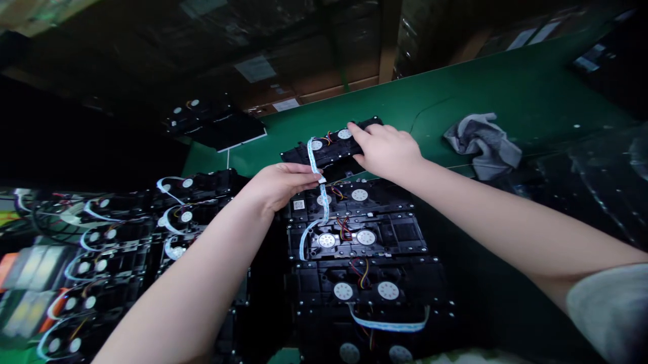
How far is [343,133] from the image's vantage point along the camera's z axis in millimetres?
264

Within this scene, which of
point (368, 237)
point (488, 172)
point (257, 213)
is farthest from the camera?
point (488, 172)

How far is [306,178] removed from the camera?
0.707ft

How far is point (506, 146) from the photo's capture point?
12.90 inches

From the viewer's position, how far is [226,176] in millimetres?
335

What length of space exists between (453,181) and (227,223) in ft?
0.840

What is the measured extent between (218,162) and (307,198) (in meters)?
0.474

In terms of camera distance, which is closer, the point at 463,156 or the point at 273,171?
the point at 273,171

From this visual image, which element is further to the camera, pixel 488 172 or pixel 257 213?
pixel 488 172

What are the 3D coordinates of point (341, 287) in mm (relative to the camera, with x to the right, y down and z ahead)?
(14, 179, 206)

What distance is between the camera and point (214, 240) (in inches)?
6.39

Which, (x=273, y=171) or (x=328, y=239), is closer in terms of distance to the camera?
(x=273, y=171)

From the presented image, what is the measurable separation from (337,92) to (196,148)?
59.3 cm

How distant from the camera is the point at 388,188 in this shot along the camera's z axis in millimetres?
258

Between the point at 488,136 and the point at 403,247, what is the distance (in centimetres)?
35.0

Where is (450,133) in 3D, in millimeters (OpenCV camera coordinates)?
(300, -162, 403)

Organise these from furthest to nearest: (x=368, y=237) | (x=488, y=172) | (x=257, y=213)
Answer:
(x=488, y=172) > (x=368, y=237) > (x=257, y=213)

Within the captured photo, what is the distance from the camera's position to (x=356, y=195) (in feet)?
0.786

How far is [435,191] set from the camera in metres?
0.191

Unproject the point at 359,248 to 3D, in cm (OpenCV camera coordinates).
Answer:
(4.5, 13.5, 24.3)

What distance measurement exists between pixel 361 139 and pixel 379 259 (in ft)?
0.771

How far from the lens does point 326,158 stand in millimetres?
289

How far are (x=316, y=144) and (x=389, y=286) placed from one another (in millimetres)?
279
